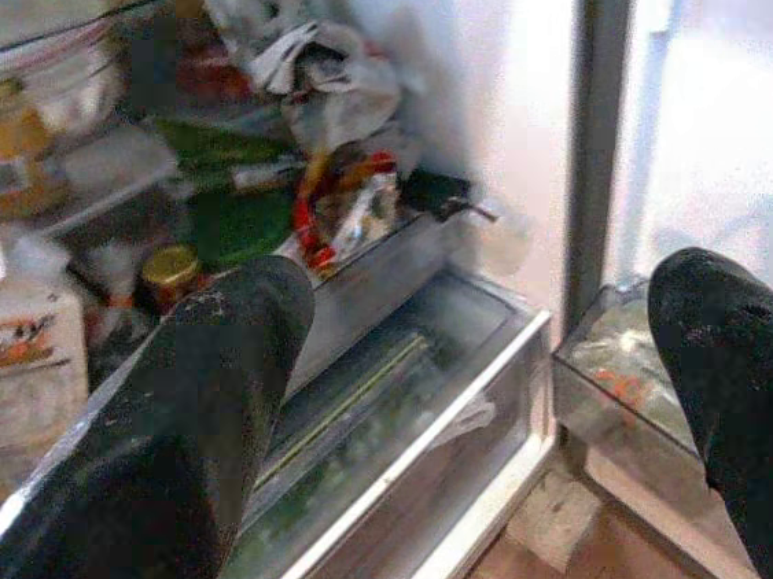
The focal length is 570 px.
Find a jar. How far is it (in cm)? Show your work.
Position in the image: (172, 269)
Opposite edges: (150, 288), (197, 261)
Apparent size = √((197 - 150)² + (288 - 261)²) = 54 px
Physical size ≈ 3.8 cm
Distance = focal length · physical size / apparent size = 570 · 3.8 / 54 = 40.1 cm
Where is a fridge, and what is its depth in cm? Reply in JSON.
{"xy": [474, 342], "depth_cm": 60.2}
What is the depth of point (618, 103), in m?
0.39
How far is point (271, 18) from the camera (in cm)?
49.5
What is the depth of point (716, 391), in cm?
7.8
